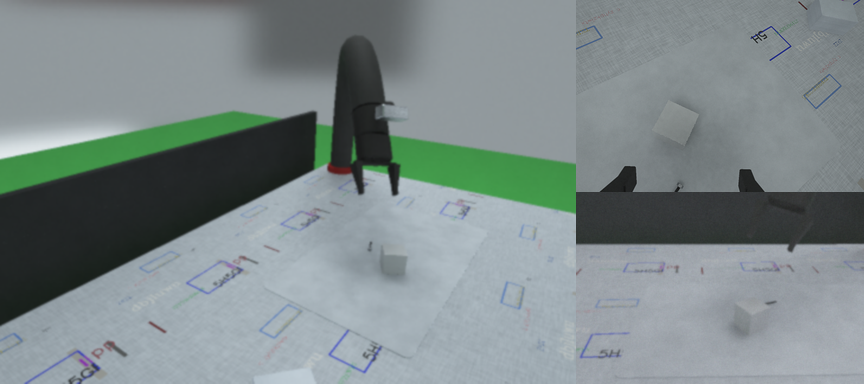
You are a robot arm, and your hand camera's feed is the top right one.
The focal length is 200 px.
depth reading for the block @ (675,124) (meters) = 0.240
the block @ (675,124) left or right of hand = left
